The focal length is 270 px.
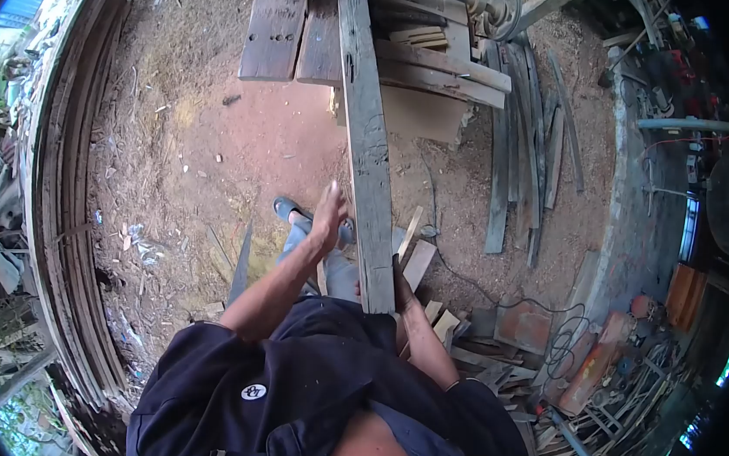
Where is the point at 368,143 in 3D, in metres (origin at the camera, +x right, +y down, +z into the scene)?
(0.008, -0.167, 0.514)

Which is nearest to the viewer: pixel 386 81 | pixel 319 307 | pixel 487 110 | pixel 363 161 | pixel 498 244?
pixel 363 161

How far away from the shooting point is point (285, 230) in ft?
4.42

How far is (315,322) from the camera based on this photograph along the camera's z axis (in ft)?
1.74

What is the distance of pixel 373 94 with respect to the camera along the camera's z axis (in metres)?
0.51

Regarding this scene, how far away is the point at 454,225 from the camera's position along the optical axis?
4.762ft

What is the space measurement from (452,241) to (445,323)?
0.47m

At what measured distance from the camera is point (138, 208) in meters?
1.23

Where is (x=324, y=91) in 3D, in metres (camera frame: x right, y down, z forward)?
(-0.191, -0.676, 1.191)

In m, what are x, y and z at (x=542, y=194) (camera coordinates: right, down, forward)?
(1.113, -0.205, 1.386)

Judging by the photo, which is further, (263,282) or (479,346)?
(479,346)

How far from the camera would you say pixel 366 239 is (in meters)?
0.53

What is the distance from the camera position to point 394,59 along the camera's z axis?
24.61 inches

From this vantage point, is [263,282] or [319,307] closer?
[263,282]

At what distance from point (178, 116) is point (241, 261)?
94.7 cm

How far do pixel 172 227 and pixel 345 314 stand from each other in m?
1.31

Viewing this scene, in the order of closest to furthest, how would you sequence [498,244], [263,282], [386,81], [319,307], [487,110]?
[263,282]
[319,307]
[386,81]
[487,110]
[498,244]

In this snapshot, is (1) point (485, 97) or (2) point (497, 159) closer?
(1) point (485, 97)

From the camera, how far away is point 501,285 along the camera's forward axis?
154.7 centimetres

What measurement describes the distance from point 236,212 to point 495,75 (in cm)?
132.4

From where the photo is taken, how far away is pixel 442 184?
1383 millimetres

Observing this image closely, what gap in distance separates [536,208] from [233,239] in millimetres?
1773

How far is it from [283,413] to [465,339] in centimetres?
162.8
